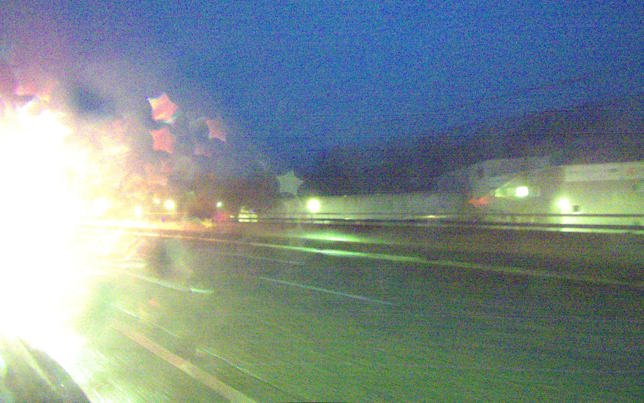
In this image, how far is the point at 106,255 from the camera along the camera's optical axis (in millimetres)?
11043

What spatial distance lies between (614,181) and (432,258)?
37.5m

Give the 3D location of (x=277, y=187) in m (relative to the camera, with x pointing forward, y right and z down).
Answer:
(55.25, -6.58, -2.05)

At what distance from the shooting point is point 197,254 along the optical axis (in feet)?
34.7

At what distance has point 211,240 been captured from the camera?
45.8 feet

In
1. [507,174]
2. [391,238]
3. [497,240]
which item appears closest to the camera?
[497,240]

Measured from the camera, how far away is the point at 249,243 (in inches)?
497

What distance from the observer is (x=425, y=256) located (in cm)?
810

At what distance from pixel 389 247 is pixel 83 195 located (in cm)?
4649

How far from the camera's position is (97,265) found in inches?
352

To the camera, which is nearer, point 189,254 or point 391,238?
point 391,238

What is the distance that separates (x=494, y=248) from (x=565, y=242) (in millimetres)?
1246

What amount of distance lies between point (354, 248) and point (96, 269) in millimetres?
6741

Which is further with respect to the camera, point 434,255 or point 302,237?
point 302,237

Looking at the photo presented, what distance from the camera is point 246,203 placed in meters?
53.4

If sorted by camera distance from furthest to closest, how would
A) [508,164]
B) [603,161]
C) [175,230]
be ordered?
[508,164], [603,161], [175,230]

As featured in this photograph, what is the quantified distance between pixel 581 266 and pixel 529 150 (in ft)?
121

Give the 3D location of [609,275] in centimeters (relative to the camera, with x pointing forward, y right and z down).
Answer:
(591, 517, 128)

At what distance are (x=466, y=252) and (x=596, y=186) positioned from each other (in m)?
36.7

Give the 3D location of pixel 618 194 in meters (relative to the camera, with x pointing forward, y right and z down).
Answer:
(33.75, 30.41, -0.59)

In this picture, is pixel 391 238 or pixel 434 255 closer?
pixel 434 255

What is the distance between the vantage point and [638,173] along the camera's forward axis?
3333 centimetres

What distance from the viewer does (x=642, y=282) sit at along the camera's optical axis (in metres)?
5.63
